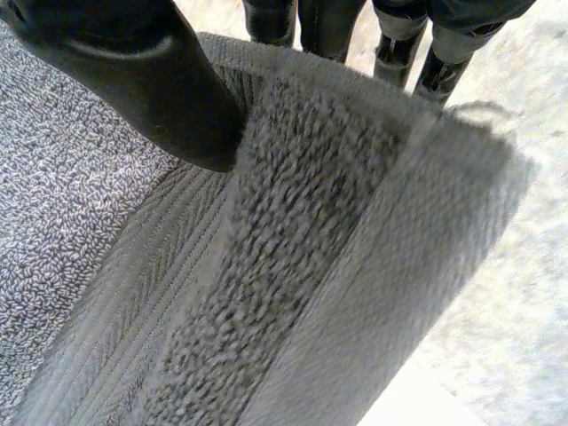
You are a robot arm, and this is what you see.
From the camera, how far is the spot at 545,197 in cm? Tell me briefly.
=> About 54.0 cm from the camera.
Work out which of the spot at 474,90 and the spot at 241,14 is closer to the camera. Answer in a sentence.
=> The spot at 474,90 is in front.
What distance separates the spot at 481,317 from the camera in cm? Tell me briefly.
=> About 58.6 cm from the camera.
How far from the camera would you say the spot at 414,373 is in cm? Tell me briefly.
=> 61.2 cm from the camera.
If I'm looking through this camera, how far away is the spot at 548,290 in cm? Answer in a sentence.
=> The spot at 548,290 sits about 54.4 cm away.
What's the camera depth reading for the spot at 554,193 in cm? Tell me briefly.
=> Around 53.4 cm.
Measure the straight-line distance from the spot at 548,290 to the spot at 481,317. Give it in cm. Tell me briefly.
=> Around 10.7 cm.
